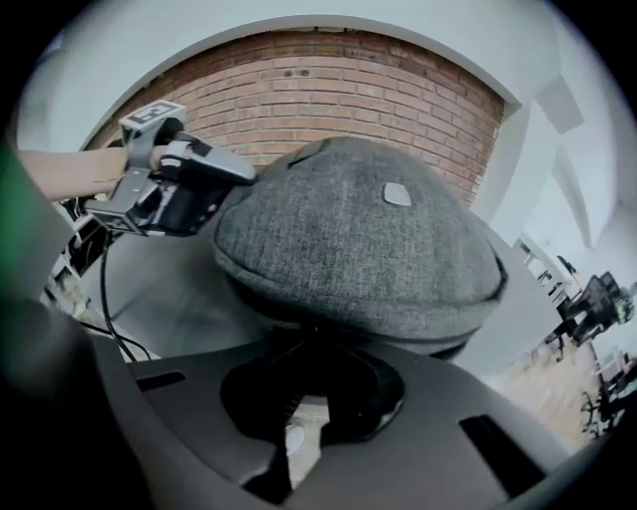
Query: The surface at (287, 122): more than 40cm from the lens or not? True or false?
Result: true
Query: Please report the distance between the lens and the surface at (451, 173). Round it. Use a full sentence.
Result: In camera coordinates, the surface at (451, 173) has a depth of 60cm.
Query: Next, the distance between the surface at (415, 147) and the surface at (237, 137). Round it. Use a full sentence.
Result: The surface at (237, 137) lies at a distance from the surface at (415, 147) of about 87cm.
